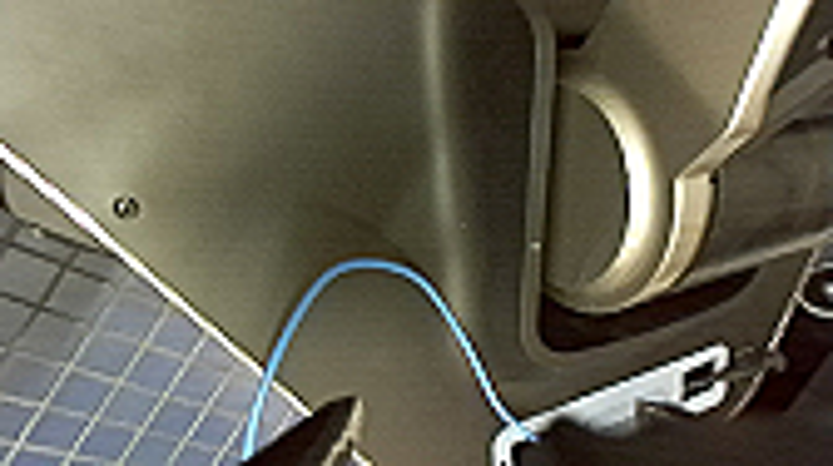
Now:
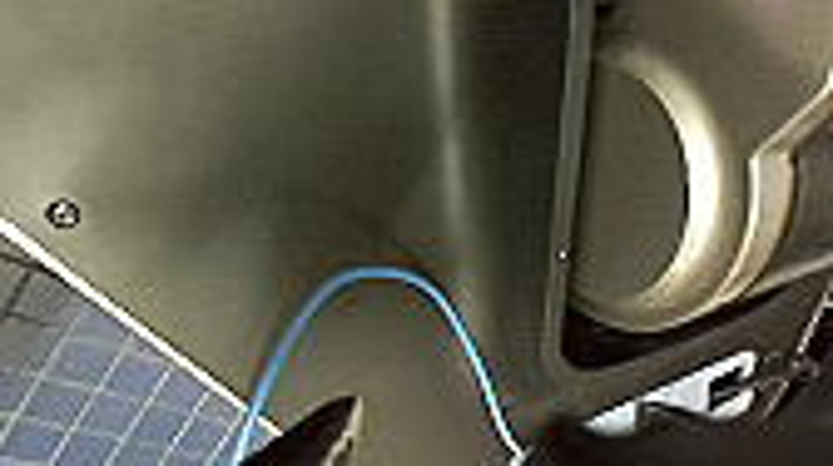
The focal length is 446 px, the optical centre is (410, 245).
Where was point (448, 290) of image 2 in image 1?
[438, 281]
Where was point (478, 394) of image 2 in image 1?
[468, 371]
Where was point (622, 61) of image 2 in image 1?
[580, 87]
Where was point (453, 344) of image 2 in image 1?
[444, 329]
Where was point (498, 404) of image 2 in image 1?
[488, 379]
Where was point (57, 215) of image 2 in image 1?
[121, 209]
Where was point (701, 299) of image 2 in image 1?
[644, 284]
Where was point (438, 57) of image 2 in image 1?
[430, 82]
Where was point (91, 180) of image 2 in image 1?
[148, 180]
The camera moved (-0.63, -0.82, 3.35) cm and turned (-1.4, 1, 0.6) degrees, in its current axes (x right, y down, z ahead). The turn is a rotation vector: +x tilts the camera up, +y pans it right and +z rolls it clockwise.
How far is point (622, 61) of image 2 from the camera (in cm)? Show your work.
Same point in image 1: (580, 87)
Lens distortion: small
Corrected for the turn = (580, 87) rotated by (1.4, -1, -0.6) degrees = (571, 74)
Parallax in x = 571 - 622 = -51 px
Pixels from centre = 571 - 410 = 161 px
Depth = (focal length * move right - pixels from centre * move ahead) / parallax = (446 * (-0.63) - 161 * 3.35) / (-51) = (-280.98 - 539.35) / (-51) = -820.33 / (-51) = 16.1 cm
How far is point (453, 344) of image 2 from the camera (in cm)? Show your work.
Same point in image 1: (444, 329)
Lens distortion: small
Corrected for the turn = (444, 329) rotated by (1.4, -1, -0.6) degrees = (437, 317)
Parallax in y = 317 - 344 = -27 px
Pixels from centre = 317 - 245 = 72 px
Depth = (focal length * move down - pixels from centre * move ahead) / parallax = (446 * (-0.82) - 72 * 3.35) / (-27) = (-365.72 - 241.2) / (-27) = -606.92 / (-27) = 22.5 cm
